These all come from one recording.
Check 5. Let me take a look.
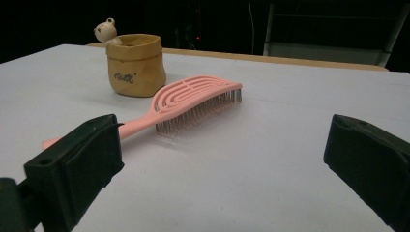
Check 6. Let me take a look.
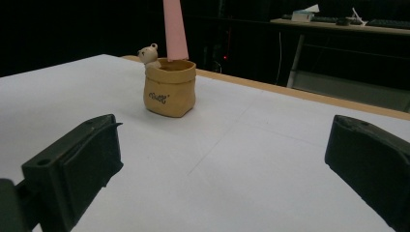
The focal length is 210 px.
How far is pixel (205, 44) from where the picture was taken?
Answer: 183cm, roughly.
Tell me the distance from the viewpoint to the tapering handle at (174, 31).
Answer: 28cm, roughly.
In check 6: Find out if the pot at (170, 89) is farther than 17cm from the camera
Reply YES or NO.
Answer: YES
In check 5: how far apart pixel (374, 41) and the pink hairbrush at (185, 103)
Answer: I'd say 163cm.
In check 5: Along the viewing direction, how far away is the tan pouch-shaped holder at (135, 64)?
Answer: About 28cm from the camera.
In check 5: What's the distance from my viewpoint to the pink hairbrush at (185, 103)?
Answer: Estimated at 22cm.
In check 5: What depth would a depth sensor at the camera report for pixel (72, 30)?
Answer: Depth: 125cm.
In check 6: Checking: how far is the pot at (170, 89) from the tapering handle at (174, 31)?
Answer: Straight line: 8cm.
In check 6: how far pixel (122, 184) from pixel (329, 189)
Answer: I'd say 21cm.
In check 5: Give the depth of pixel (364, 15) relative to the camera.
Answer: The camera is 130cm from pixel (364, 15).
